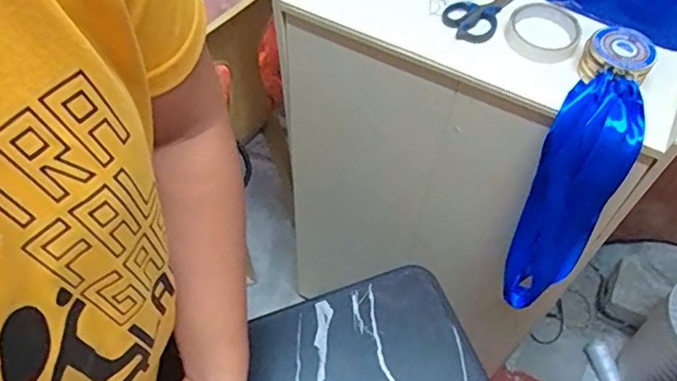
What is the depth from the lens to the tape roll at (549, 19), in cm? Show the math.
Edge pixels: (504, 32), (581, 32)
Actual size across the line of sight ≈ 9.4 cm
Size in the image = 581 - 504 = 77 px
Focal length ≈ 570 px
Distance = focal length × actual size / size in the image = 570 × 9.4 / 77 = 69.6 cm
